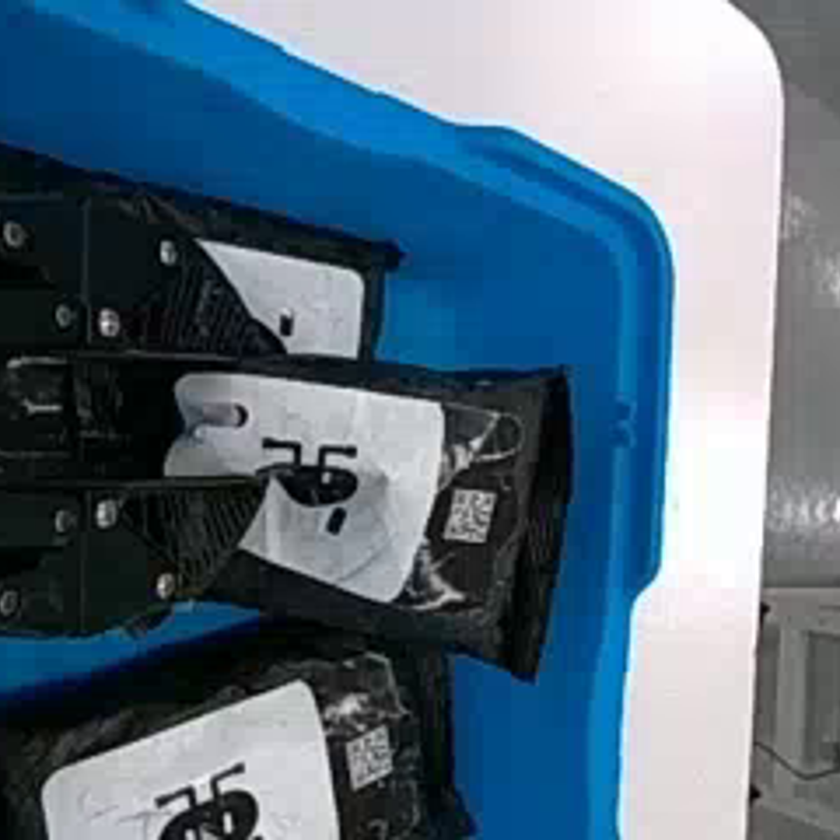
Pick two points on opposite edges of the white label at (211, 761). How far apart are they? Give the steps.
Real size ~ 6.3 cm
Edges: (85, 761), (327, 761)
Apparent size = 327 - 85 = 242 px
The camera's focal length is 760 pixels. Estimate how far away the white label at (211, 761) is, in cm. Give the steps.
Distance from the camera = focal length * real size / apparent size = 760 * 6.3 / 242 = 19.8 cm
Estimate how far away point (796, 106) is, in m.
1.976
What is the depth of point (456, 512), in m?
0.189
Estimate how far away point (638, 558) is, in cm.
23.4
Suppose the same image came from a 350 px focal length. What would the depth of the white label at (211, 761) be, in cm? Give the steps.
Distance from the camera = focal length * real size / apparent size = 350 * 6.3 / 242 = 9.1 cm
